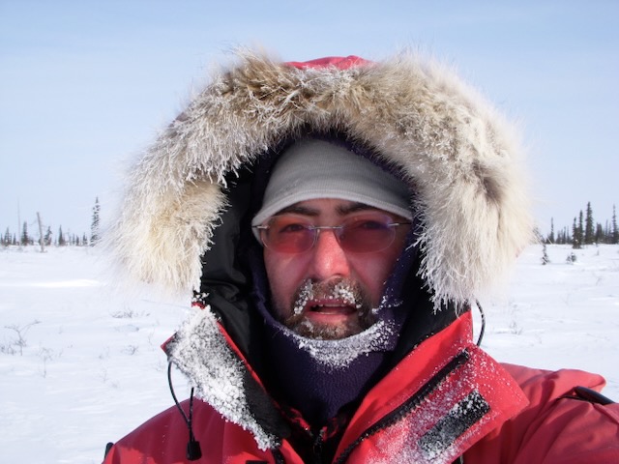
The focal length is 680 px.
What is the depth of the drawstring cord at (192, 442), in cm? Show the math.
Edges: (169, 361), (194, 460)
Physical size ≈ 9.5 cm
Size in the image = √((194 - 169)² + (460 - 361)²) = 102 px
Distance = focal length · physical size / size in the image = 680 · 9.5 / 102 = 63.3 cm
